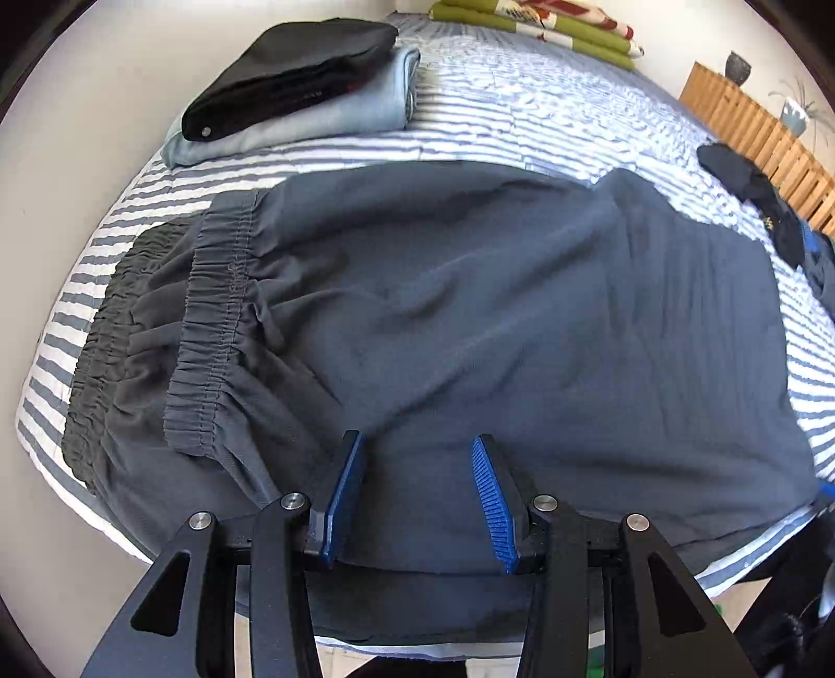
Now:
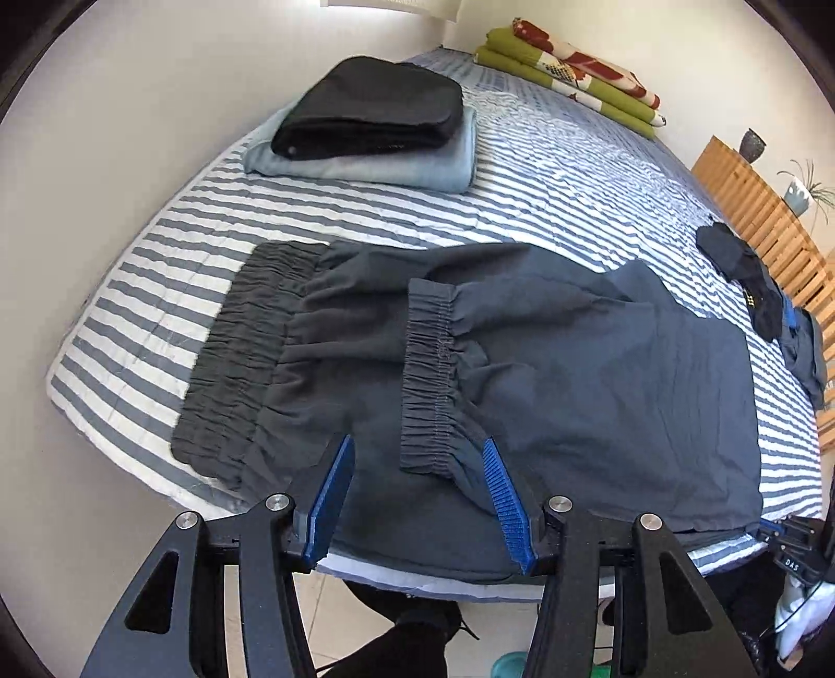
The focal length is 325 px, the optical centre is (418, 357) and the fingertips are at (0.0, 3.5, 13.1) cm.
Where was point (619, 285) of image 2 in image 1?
[604, 194]
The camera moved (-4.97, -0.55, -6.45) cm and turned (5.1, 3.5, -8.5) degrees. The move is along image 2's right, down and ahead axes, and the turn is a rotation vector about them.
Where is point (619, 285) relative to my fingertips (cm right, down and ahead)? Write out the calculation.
In image 1: (604, 194)
Lens distortion: too large to triangulate
Estimated depth: about 24.9 cm
Right of the camera: about 18.3 cm
Down from the camera: about -6.6 cm
Offset = (right, down, depth) - fingertips = (18.3, -6.6, 24.9) - (0.0, 3.5, 13.1) = (18.3, -10.1, 11.8) cm
Between the fingers? no
